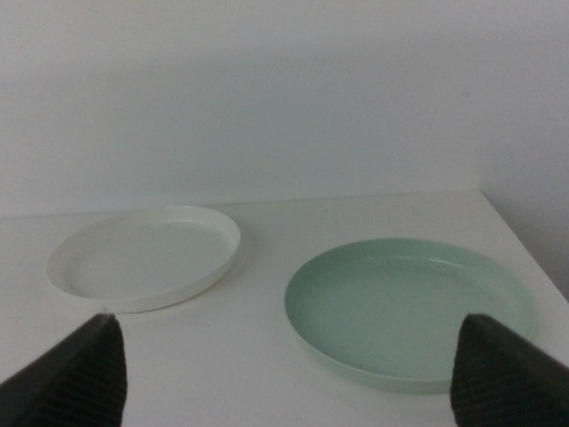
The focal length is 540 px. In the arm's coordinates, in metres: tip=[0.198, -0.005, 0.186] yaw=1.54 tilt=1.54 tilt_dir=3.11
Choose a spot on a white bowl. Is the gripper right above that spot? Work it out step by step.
White bowl: pixel (146, 256)
Going straight down, the gripper lands: below the picture
Gap right in the picture: about -0.135 m
Gap up in the picture: about 0.391 m
Picture right, in the arm's axes = (cos(yaw), sin(yaw)) = (cos(1.54), sin(1.54)) = (0.031, 1.000)
Picture up, in the arm's axes = (-sin(yaw), cos(yaw)) = (-1.000, 0.031)
Move = gap right * picture right + gap up * picture up = -0.135 * (0.031, 1.000) + 0.391 * (-1.000, 0.031) = (-0.395, -0.123) m
New position = tip + move = (0.198, -0.005) + (-0.395, -0.123) = (-0.197, -0.128) m
Length of the move = sqrt((-0.395)^2 + (-0.123)^2) = 0.414 m
Lined up (within 0.02 m)? 0.414 >= 0.02, so no
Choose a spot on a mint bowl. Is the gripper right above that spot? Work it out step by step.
Mint bowl: pixel (410, 307)
Going straight down, the gripper lands: below the picture
Gap right in the picture: about 0.100 m
Gap up in the picture: about 0.276 m
Picture right, in the arm's axes = (cos(yaw), sin(yaw)) = (cos(1.54), sin(1.54)) = (0.031, 1.000)
Picture up, in the arm's axes = (-sin(yaw), cos(yaw)) = (-1.000, 0.031)
Move = gap right * picture right + gap up * picture up = 0.100 * (0.031, 1.000) + 0.276 * (-1.000, 0.031) = (-0.273, 0.109) m
New position = tip + move = (0.198, -0.005) + (-0.273, 0.109) = (-0.075, 0.104) m
Length of the move = sqrt((-0.273)^2 + 0.109^2) = 0.294 m
Lined up (within 0.02 m)? 0.294 >= 0.02, so no
